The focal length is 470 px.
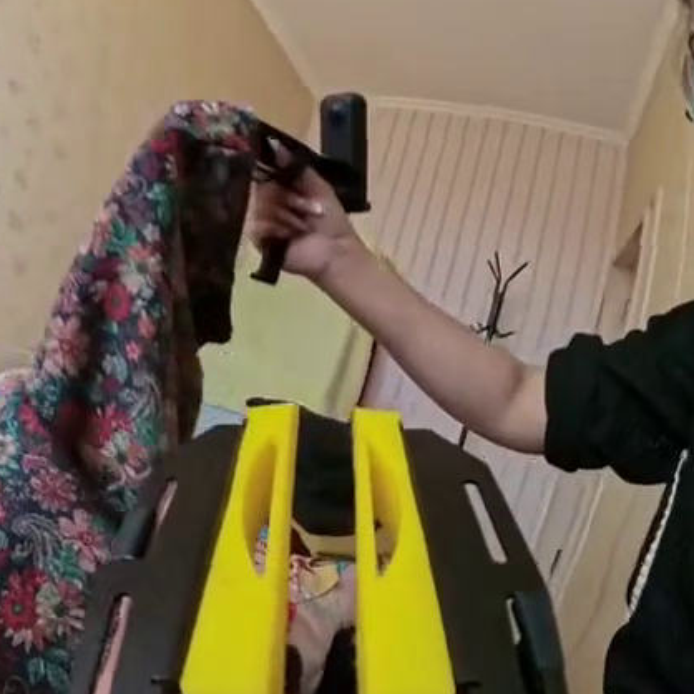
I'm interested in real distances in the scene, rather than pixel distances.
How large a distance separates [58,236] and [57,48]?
886mm

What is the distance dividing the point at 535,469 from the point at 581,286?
1.287 metres

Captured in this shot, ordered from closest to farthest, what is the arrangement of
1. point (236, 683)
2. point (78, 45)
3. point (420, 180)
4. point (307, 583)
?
point (236, 683)
point (307, 583)
point (78, 45)
point (420, 180)

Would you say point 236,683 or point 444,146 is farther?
point 444,146

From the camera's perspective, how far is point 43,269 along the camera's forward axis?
192.1cm

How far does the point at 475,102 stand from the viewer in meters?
3.409

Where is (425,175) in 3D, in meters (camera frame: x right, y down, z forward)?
(0.591, -1.303, 3.446)

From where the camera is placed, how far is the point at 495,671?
0.059 meters

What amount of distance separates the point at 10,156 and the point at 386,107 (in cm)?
285.7

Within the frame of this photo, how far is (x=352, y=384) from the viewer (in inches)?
117.91

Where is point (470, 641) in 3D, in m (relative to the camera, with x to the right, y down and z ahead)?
(0.020, 0.046, 0.064)

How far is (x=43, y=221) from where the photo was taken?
6.117ft

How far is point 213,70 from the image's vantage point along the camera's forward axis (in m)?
2.605

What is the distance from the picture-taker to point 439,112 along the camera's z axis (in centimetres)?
351.7

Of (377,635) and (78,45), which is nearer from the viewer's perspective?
(377,635)

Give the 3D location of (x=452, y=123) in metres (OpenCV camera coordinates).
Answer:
(0.821, -1.765, 3.478)

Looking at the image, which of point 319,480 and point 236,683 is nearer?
point 236,683

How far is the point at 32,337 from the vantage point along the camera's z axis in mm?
1911

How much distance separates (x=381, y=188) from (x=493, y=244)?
944mm

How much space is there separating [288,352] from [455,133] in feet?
7.031

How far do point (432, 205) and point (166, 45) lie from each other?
2.064 meters

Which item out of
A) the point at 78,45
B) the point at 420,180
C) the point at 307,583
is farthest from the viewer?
the point at 420,180

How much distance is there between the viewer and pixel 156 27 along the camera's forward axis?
213.1 cm
